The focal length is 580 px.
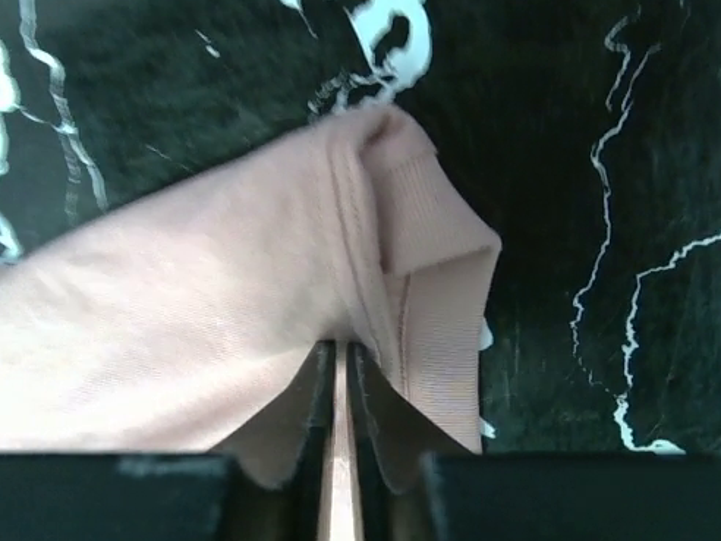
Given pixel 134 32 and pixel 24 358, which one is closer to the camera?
pixel 134 32

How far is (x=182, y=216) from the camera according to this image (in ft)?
0.459

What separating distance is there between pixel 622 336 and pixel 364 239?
66mm

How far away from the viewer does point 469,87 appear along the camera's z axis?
12.1cm

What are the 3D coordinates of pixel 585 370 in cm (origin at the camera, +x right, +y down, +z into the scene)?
(5.6, 2.5, 14.2)

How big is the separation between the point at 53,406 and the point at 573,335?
153mm

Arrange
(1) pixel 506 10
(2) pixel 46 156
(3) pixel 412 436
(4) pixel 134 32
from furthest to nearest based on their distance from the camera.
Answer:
(2) pixel 46 156
(4) pixel 134 32
(1) pixel 506 10
(3) pixel 412 436

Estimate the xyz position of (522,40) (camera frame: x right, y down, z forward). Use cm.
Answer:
(3.2, -4.6, 11.5)

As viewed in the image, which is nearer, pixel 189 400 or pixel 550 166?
pixel 550 166

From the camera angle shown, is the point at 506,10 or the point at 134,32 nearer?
the point at 506,10

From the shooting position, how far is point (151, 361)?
15.6 cm

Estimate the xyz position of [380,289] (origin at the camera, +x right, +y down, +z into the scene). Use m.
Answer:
(0.004, 0.004, 0.129)

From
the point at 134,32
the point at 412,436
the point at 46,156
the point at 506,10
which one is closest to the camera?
the point at 412,436

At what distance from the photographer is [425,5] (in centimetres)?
11.6

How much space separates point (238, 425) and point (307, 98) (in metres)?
0.075

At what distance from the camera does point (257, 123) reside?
13.6cm

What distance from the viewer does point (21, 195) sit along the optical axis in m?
0.161

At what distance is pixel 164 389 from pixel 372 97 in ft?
0.318

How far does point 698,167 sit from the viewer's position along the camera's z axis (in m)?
0.117

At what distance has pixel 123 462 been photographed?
40 millimetres

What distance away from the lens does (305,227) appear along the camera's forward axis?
0.129 metres

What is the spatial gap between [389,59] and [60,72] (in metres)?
0.084

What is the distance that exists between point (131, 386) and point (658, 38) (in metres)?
0.153
